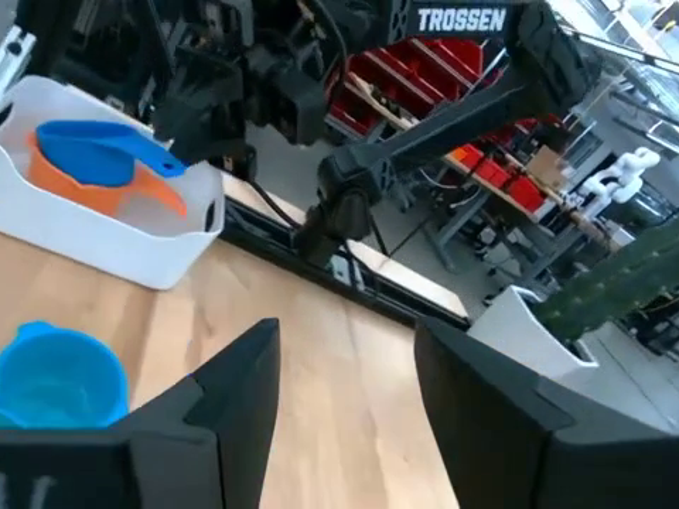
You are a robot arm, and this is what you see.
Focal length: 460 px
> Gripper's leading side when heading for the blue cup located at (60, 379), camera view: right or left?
left
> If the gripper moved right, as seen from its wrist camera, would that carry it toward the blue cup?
no
